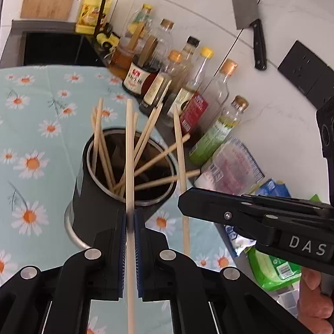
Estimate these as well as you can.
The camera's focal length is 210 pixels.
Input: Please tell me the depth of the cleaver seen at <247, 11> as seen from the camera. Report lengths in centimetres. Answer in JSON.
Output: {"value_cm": 36.2}
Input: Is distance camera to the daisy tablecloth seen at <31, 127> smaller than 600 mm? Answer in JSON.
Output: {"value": true}
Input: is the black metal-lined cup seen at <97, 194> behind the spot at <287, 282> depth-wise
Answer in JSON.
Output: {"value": false}
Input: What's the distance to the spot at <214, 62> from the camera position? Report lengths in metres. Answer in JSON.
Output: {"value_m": 0.491}
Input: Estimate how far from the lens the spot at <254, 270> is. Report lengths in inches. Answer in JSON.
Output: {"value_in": 15.9}
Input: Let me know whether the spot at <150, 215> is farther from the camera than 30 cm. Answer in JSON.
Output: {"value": false}
